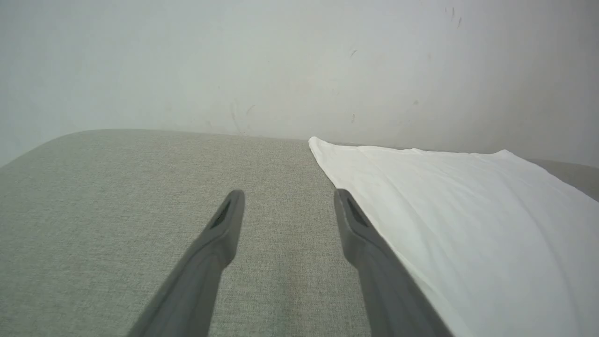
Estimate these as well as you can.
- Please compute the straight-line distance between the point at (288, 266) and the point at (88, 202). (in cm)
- Roughly 19.9 cm.
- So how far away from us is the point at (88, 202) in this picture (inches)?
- Roughly 8.3 in.
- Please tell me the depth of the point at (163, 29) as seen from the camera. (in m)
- Roughly 0.397 m.
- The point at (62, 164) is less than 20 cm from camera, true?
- No.
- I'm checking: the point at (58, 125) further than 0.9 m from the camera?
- No.
